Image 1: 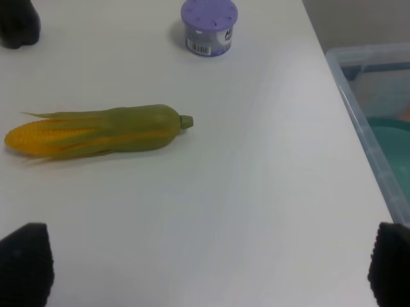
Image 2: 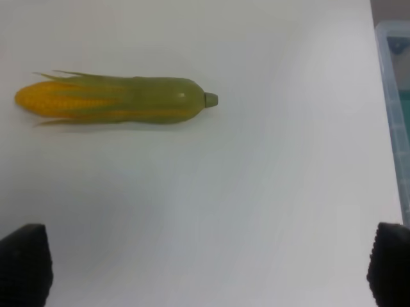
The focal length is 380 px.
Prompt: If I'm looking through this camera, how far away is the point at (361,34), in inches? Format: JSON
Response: {"result_in": 19.0}

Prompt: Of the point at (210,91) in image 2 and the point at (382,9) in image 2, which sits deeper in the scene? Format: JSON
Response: {"result": "point at (382,9) in image 2"}

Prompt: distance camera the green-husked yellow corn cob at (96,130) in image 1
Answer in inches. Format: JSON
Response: {"result_in": 16.3}

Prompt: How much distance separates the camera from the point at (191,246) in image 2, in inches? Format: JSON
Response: {"result_in": 14.8}

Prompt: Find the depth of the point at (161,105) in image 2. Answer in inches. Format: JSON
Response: {"result_in": 15.2}

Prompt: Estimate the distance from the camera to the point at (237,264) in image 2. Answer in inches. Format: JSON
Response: {"result_in": 14.7}

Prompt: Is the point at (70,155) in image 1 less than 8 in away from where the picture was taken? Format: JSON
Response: {"result": false}

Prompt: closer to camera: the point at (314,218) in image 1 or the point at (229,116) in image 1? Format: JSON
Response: {"result": "point at (314,218) in image 1"}

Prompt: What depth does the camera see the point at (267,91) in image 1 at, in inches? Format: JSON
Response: {"result_in": 20.2}

